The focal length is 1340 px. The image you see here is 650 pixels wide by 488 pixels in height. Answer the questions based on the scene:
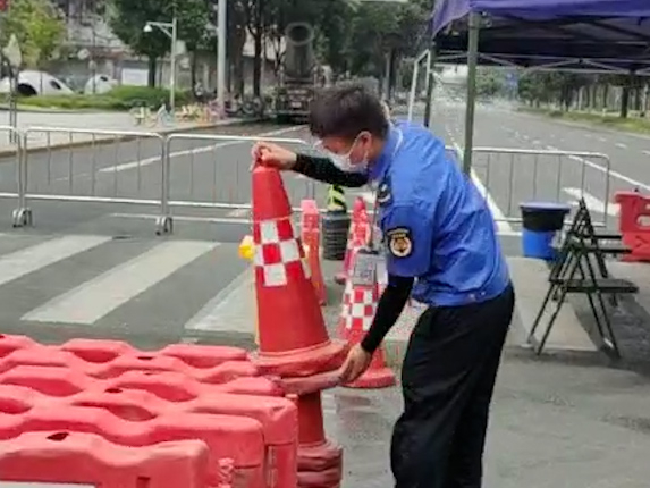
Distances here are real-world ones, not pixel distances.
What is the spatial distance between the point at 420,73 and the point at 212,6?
41.0 metres

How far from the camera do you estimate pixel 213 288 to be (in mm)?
11778

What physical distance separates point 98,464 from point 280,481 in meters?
0.97

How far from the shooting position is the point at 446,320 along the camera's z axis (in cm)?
488

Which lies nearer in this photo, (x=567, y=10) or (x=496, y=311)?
(x=496, y=311)

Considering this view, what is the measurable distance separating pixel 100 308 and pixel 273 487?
6395mm

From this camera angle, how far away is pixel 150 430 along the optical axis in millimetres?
4003

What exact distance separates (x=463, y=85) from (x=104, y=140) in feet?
56.6

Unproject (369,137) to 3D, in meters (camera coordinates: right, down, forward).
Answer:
(0.16, -0.38, 4.78)

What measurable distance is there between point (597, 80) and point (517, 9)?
788 cm

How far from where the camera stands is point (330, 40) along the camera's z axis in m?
63.7

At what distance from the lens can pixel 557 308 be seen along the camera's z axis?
973 cm

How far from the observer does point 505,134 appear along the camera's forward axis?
50695 mm

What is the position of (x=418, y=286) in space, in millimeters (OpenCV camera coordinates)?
(344, 157, 4934)

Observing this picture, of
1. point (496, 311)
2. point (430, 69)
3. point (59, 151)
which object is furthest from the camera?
point (59, 151)

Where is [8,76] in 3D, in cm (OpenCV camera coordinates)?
(-1831, -966, 7885)

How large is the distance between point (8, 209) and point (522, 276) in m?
7.62

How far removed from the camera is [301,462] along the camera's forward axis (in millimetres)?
4923

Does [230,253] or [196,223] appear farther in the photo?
[196,223]

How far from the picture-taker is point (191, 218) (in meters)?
17.5

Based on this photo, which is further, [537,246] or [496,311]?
[537,246]

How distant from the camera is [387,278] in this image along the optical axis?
16.0ft

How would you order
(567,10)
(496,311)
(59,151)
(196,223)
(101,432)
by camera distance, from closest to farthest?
(101,432) < (496,311) < (567,10) < (196,223) < (59,151)
